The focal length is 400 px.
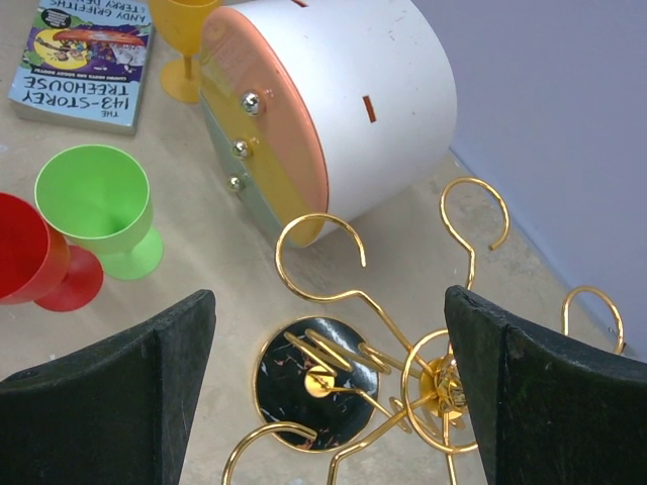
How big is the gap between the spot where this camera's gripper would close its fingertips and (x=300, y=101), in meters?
0.198

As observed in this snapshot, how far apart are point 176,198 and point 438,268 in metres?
0.377

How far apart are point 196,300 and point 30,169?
1.544ft

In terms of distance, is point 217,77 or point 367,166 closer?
point 367,166

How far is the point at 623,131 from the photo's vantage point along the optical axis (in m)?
0.481

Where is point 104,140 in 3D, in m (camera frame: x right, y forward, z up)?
(-0.287, 0.499, 0.136)

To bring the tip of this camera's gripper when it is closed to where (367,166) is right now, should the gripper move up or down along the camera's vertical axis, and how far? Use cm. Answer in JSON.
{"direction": "up", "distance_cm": 8.7}

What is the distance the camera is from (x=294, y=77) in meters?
0.301

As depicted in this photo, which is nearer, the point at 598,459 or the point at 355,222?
the point at 598,459

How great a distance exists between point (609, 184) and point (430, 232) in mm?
245

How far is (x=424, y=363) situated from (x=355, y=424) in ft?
0.912

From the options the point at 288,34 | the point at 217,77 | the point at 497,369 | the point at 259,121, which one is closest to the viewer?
the point at 497,369

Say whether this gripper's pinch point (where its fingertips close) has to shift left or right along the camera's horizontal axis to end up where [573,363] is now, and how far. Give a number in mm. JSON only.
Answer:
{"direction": "right", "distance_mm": 47}

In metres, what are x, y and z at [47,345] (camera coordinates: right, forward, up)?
(-0.303, 0.418, -0.104)

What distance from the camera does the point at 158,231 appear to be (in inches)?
19.14

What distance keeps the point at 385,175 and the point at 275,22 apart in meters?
0.158

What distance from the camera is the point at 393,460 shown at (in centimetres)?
48.7

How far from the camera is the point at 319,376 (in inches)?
18.52

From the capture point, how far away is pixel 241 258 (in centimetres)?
50.7

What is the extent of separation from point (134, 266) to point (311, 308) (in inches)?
8.63

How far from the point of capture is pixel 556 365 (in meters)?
0.075

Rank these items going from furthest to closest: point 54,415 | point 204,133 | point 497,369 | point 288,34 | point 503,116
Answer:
1. point 503,116
2. point 204,133
3. point 288,34
4. point 497,369
5. point 54,415

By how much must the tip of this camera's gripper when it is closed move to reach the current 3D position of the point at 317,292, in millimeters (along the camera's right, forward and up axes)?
(-15, 373, -43)

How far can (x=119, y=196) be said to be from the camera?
388mm

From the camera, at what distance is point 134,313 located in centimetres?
45.2

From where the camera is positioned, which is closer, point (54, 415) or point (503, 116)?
point (54, 415)

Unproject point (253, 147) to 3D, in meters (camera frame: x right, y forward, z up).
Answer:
(-0.076, 0.392, 0.100)
